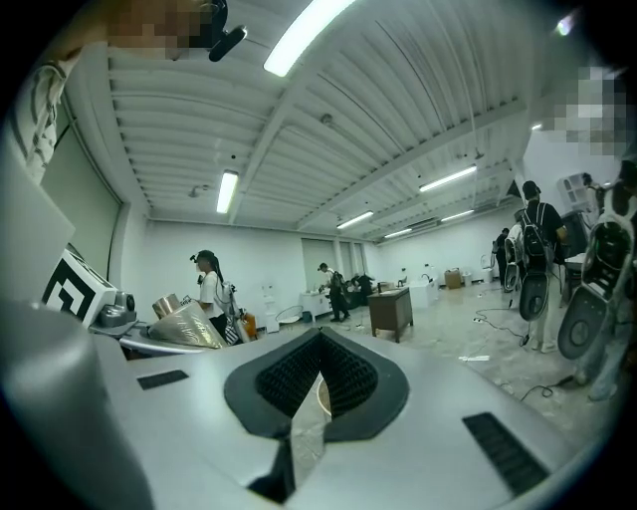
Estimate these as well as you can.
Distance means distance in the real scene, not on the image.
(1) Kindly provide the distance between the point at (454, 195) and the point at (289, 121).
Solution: 4.606 meters
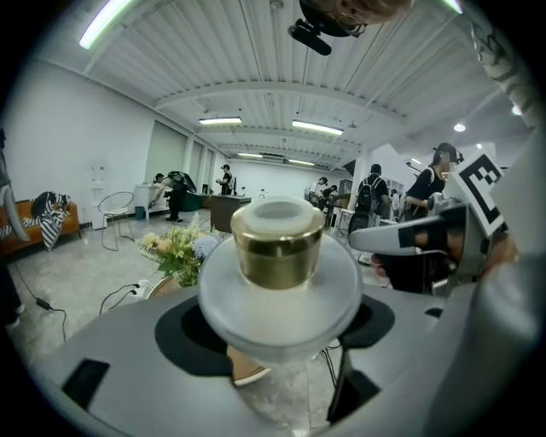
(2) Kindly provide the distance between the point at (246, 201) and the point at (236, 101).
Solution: 2.267 meters
